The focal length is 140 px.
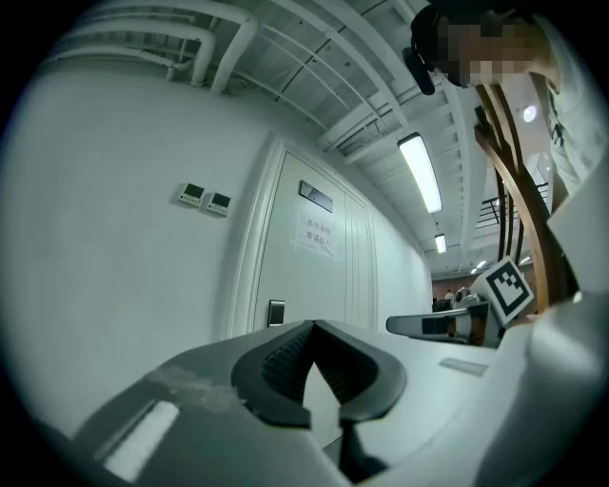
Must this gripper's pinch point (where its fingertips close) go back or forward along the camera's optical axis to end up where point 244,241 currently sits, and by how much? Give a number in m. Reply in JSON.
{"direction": "forward", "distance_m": 0.431}

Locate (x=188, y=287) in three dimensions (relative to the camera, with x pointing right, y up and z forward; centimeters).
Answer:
(-39.9, -14.5, 39.6)

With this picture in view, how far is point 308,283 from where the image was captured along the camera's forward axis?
28.79 inches

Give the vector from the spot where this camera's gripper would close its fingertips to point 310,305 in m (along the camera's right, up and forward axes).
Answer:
(0.012, -0.262, 0.601)

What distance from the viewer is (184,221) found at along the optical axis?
0.417m

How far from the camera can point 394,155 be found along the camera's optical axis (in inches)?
45.91

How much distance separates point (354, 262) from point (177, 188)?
1.089m

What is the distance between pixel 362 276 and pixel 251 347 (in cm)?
111.2

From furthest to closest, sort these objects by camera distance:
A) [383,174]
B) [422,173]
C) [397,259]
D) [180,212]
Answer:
[397,259] > [383,174] > [422,173] > [180,212]

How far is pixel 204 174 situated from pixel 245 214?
24.6cm

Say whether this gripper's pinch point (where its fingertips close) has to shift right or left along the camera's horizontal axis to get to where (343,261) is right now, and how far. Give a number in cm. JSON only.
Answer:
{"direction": "right", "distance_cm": 24.2}

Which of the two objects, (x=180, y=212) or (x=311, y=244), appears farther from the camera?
(x=311, y=244)

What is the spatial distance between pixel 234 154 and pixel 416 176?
5.030ft

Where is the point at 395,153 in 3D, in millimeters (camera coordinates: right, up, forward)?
(871, 904, 1145)

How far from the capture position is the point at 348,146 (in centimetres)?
118.8

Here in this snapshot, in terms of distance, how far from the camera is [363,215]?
4.122ft

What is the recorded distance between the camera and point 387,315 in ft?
4.139

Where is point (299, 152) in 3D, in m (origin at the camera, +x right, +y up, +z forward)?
(-0.052, 0.626, 0.872)

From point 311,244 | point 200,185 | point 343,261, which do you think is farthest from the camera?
point 343,261

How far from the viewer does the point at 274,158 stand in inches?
28.48

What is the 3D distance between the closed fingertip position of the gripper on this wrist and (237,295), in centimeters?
48.4

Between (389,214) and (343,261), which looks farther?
(389,214)

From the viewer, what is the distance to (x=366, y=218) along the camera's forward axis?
1.293 m

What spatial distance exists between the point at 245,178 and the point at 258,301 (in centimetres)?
55.0

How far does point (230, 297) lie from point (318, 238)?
55.2 cm

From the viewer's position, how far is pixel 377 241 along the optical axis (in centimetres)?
135.2
